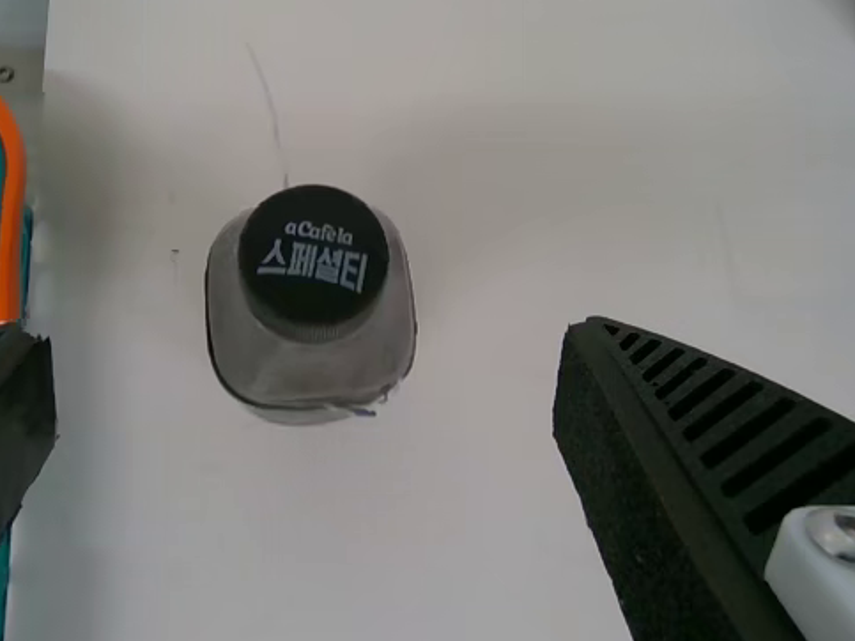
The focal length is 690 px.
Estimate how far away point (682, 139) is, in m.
0.385
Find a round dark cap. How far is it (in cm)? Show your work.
Position in the image: (314, 259)
Edges: (239, 254), (388, 254)
Size in the image = 388 - 239 = 149 px
Actual size ~ 3.8 cm
Depth = focal length * actual size / size in the image = 690 * 3.8 / 149 = 17.6 cm
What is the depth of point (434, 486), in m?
0.323
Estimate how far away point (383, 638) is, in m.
0.303
